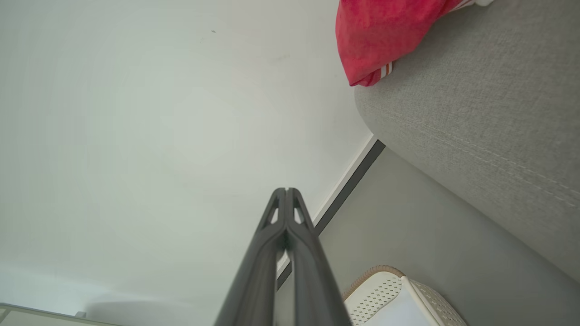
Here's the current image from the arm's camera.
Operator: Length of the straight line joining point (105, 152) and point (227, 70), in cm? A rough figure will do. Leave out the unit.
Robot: 41
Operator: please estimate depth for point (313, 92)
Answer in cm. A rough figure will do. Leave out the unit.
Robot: 62
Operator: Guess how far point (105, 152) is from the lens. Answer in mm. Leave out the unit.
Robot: 606
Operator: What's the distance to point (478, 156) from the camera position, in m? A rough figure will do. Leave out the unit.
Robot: 0.18
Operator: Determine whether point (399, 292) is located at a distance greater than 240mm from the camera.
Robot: yes
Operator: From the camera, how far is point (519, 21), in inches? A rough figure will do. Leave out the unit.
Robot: 6
